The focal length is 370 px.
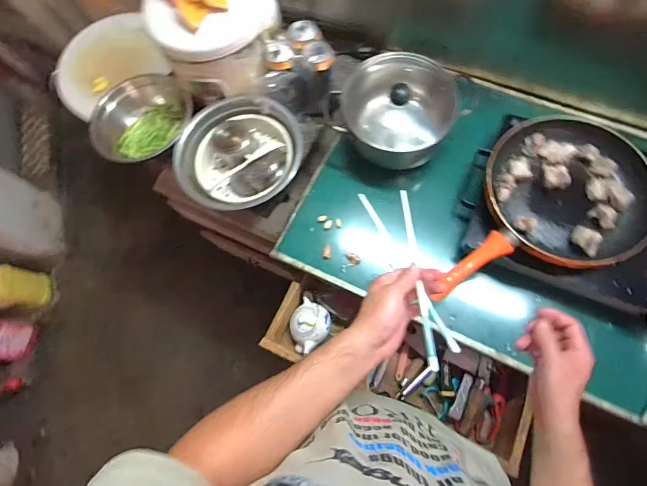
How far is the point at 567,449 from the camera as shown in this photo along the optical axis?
448 mm

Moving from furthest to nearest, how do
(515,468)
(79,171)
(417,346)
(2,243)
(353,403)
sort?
1. (79,171)
2. (2,243)
3. (417,346)
4. (515,468)
5. (353,403)

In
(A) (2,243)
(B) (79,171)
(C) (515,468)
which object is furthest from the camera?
(B) (79,171)

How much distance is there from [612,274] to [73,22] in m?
1.870

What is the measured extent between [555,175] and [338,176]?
1.443 ft

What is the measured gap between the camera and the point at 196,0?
2.211 feet

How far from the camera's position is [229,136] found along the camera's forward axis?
0.817 m

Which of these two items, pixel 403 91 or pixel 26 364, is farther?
pixel 26 364

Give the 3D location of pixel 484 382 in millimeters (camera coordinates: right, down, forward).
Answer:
(330, 282, 758)

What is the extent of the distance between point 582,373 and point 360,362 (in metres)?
0.287

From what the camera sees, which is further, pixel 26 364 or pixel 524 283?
pixel 26 364

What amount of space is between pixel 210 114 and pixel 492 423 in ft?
2.908

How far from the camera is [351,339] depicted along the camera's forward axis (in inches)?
17.16

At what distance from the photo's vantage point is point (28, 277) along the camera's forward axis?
1581 millimetres

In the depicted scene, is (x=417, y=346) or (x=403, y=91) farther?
(x=417, y=346)

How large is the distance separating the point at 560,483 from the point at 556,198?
0.454 metres

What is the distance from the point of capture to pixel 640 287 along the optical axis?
0.616 metres

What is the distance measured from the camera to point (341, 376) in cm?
43.9

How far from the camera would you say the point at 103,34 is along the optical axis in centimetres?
106.5

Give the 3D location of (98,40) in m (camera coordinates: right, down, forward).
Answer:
(-0.637, -0.579, 1.070)

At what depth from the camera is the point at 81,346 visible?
1.671 m

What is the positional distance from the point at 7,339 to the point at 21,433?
38.6 centimetres

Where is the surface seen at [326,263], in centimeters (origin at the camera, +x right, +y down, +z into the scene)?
(1.0, 4.3, 80.6)
